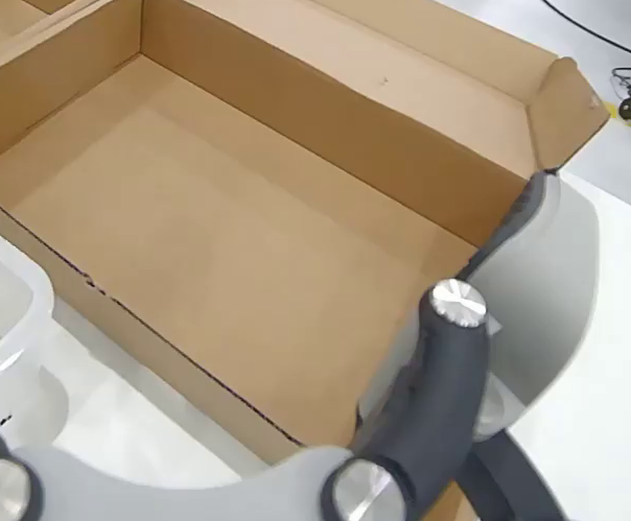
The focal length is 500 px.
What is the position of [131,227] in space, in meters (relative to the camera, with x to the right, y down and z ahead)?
(-0.118, -0.019, 0.309)

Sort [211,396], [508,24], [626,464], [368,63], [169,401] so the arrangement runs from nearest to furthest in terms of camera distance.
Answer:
1. [211,396]
2. [169,401]
3. [626,464]
4. [368,63]
5. [508,24]

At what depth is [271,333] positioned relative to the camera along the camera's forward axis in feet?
1.006

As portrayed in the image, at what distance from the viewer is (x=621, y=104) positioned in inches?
68.59

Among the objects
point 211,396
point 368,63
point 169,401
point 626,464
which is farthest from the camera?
point 368,63

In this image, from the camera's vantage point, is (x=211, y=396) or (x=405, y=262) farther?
(x=405, y=262)

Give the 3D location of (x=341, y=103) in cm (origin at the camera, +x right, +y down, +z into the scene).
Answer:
(1.8, -11.1, 35.6)

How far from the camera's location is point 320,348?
1.029ft

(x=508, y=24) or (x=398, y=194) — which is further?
(x=508, y=24)

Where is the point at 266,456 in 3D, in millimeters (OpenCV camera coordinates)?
(-25, 95, 264)

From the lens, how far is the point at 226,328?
299 millimetres

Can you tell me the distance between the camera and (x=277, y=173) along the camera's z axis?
1.214 feet

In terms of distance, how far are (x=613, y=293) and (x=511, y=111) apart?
0.541ft

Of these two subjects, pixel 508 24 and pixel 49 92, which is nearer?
pixel 49 92

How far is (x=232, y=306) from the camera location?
30.6 centimetres

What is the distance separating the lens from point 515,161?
1.179ft

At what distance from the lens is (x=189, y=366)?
9.23 inches

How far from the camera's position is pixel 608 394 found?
366 millimetres

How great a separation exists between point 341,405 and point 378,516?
0.796 ft

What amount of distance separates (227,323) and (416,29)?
37.6 centimetres

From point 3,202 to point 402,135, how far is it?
27.1 cm

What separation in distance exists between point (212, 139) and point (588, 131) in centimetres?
25.1

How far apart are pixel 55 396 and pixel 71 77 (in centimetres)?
21.9
